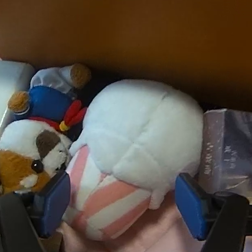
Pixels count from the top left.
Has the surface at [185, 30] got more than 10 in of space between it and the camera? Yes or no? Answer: No
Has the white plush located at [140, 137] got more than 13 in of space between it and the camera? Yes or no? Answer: No
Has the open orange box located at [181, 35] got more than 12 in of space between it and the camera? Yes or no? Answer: No
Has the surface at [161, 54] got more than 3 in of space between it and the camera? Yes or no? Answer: Yes
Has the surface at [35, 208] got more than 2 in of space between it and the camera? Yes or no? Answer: Yes
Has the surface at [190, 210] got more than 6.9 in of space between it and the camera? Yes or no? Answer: No
